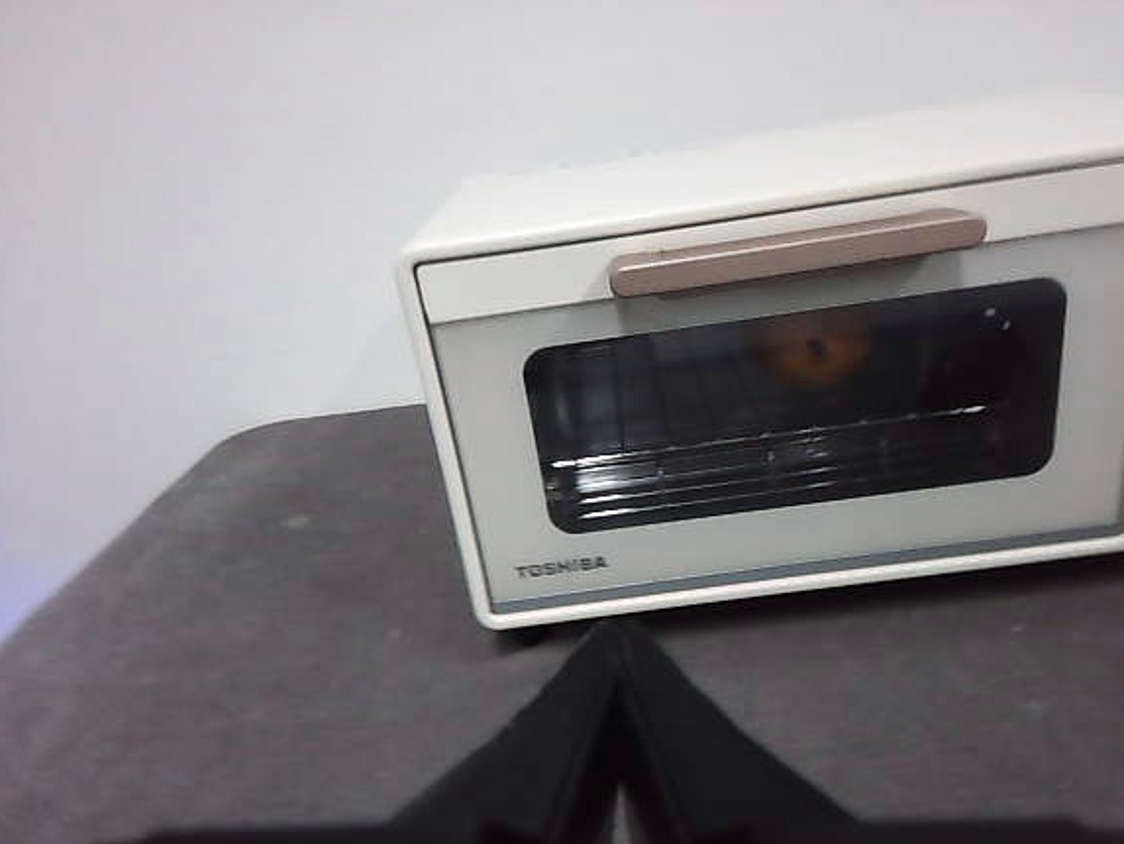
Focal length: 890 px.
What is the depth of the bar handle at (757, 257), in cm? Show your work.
True size ~ 13.6 cm
Opposite edges: (608, 279), (985, 224)
Size in pixels = sqrt((985 - 608)**2 + (279 - 224)**2) = 381 px
Depth = focal length * true size / size in pixels = 890 * 13.6 / 381 = 31.8 cm
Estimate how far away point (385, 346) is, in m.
0.78
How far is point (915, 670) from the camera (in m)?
0.39
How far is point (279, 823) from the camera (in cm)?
35.6
